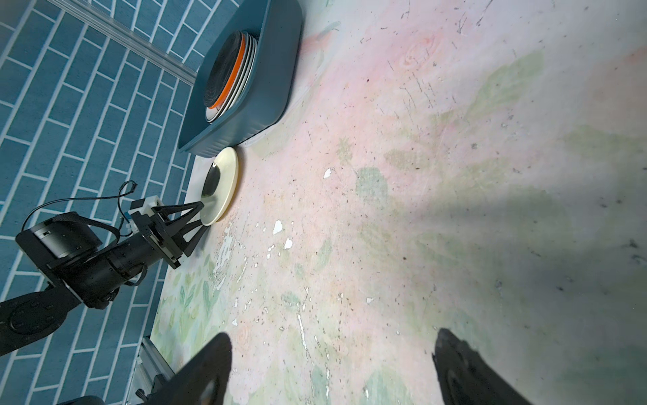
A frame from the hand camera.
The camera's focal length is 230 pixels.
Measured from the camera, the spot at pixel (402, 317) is 6.7 inches away.
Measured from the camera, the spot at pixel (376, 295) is 7.4 inches away.
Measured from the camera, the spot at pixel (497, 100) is 6.4 inches away.
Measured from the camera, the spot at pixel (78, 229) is 13.0 inches away.
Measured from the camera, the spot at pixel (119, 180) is 23.7 inches away.
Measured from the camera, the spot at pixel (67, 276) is 12.5 inches away.
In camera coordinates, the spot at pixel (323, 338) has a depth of 8.5 inches.
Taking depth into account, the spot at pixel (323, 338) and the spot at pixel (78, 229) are 15.2 inches apart.
